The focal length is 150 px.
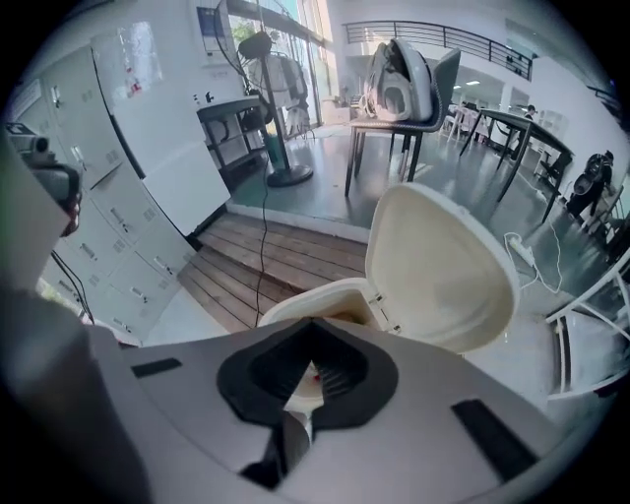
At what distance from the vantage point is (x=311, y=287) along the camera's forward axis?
0.65 meters

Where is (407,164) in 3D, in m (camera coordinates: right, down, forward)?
(0.727, -0.647, 0.971)

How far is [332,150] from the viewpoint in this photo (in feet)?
5.39

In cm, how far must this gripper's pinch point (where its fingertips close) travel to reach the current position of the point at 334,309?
31.1

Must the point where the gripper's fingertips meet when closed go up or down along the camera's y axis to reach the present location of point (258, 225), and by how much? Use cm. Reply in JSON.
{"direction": "up", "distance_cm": 20.3}

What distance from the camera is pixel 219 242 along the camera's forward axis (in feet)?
3.16

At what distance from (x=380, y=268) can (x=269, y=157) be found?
6.294 ft

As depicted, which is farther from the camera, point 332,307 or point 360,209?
point 360,209

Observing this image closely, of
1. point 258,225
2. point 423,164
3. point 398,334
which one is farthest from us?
point 423,164

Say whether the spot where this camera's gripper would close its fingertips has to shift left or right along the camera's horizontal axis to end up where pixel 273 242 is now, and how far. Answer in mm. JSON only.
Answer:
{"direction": "left", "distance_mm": 239}

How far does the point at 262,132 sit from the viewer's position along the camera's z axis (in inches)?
54.16

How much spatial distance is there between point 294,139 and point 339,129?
3.528 feet

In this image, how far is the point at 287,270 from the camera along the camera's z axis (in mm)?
726

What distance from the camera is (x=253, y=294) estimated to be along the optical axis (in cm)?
76.7

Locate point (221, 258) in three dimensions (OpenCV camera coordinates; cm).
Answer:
(-68.0, 8.3, 99.1)

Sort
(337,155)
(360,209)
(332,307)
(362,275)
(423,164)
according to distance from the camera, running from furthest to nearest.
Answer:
1. (337,155)
2. (423,164)
3. (360,209)
4. (362,275)
5. (332,307)

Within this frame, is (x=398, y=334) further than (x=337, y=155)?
No

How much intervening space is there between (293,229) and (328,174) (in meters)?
0.59

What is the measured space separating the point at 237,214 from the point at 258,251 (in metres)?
0.55

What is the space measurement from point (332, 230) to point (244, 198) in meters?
0.80

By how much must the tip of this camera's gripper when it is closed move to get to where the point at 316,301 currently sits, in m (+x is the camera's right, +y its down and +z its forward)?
(0.012, 0.070, 0.216)

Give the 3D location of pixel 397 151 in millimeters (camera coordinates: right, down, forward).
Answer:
(918, -1068, 1358)

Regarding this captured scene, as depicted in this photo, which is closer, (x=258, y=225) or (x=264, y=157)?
(x=258, y=225)

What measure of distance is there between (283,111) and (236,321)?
116.20 inches

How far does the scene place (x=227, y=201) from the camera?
3.823 feet

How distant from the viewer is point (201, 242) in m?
1.03

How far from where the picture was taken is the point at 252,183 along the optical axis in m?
1.29
